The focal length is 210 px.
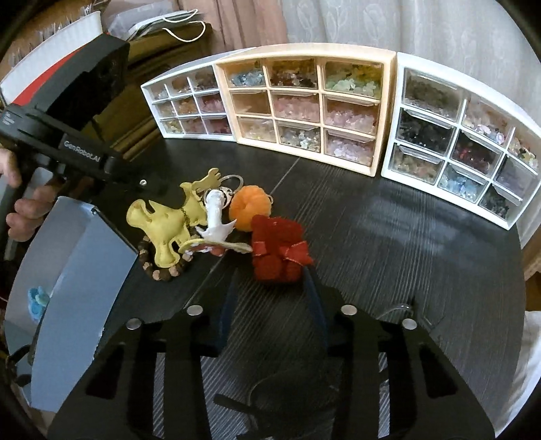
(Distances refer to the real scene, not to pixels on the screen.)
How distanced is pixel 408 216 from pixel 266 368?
0.161 meters

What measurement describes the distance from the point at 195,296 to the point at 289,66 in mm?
210

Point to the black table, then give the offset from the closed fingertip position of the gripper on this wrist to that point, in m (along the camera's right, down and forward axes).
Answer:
(388, 243), offset (0.090, -0.017, 0.013)

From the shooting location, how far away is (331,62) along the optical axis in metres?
0.131

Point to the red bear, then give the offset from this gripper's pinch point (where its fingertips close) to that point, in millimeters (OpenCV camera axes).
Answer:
(277, 251), offset (3, -17, -6)

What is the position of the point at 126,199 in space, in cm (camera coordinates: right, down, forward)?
(-20.0, -2.6, 23.7)

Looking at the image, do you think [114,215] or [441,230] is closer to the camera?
[441,230]

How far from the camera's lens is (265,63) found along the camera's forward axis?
6.29 inches

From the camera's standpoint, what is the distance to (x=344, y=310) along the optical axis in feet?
0.248

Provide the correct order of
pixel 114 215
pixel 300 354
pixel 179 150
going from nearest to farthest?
pixel 300 354, pixel 114 215, pixel 179 150

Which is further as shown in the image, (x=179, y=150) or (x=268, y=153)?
(x=179, y=150)

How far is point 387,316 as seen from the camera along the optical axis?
109 mm

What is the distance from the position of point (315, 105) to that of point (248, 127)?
9.8cm

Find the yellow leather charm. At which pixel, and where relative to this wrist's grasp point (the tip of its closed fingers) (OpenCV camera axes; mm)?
(165, 223), offset (-85, -32, 22)

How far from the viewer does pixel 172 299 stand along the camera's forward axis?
140 millimetres

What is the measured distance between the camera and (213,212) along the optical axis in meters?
0.143

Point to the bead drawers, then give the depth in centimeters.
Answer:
(304, 105), 17.9 centimeters

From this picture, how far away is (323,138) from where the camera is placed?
7.70 inches

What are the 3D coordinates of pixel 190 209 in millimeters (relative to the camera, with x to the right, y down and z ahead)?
(-68, -8, 169)

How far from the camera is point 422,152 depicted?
0.145 meters

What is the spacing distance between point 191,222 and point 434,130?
224 millimetres

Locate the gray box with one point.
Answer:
(84,267)
